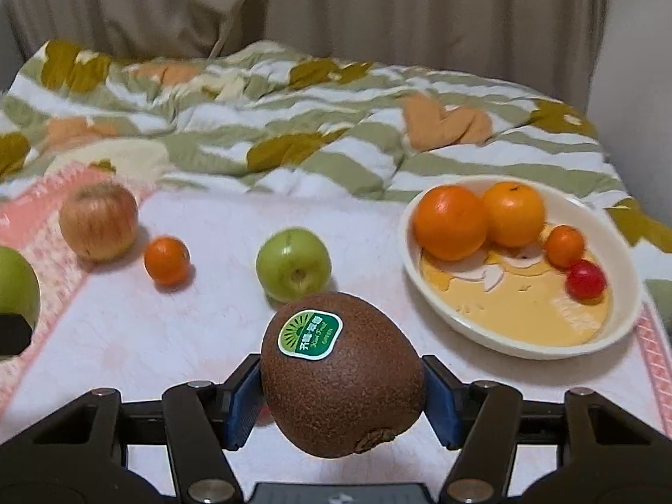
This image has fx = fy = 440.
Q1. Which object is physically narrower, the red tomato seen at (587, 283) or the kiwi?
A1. the red tomato

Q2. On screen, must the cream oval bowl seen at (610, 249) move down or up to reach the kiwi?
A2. down

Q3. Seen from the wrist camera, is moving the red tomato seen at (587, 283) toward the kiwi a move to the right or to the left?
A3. left

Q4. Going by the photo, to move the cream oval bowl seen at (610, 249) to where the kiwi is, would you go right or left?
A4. left

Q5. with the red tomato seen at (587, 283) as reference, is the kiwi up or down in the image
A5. down

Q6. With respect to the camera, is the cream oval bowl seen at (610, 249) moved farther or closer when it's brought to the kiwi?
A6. closer

